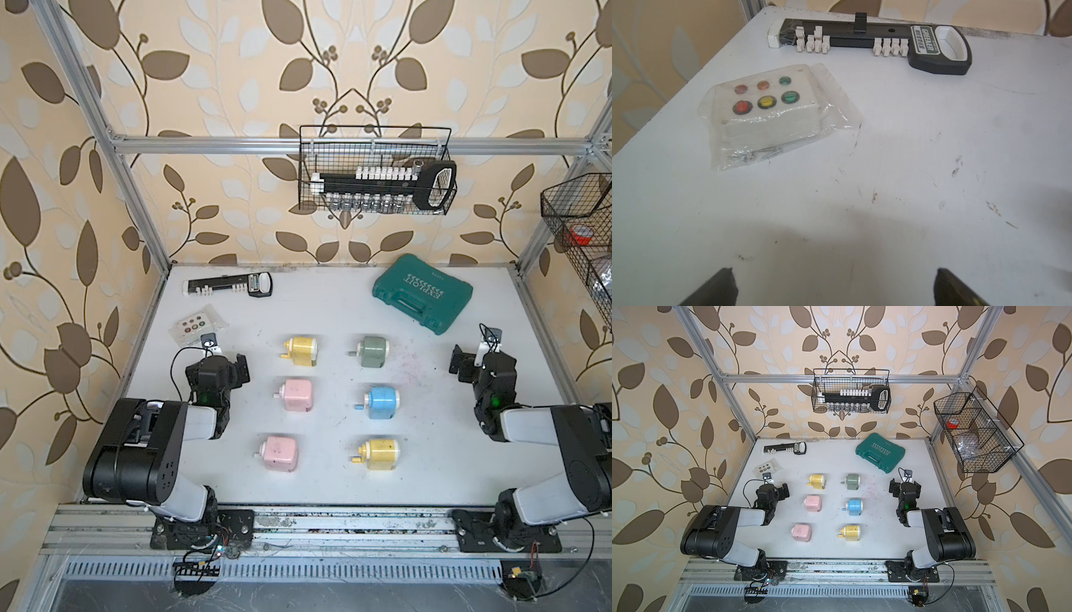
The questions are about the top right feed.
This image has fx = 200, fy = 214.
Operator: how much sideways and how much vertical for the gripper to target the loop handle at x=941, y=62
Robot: right: 5.2 inches, up: 3.2 inches
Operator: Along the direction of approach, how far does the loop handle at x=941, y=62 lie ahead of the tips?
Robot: around 8.4 inches
